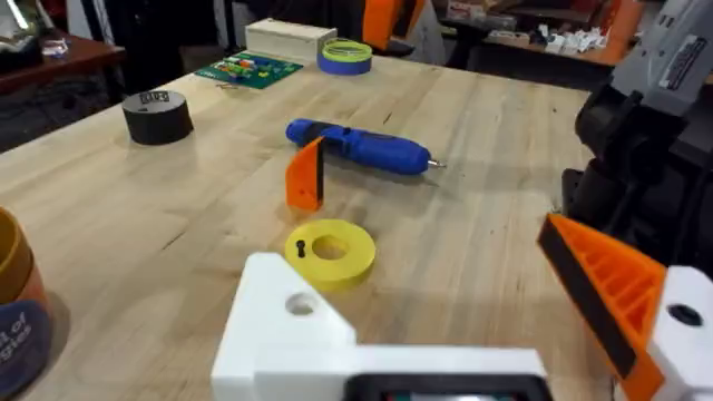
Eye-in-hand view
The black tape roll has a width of 8.3 centimeters.
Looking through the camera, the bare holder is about 12.3 centimeters away.
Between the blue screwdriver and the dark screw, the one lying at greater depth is the blue screwdriver.
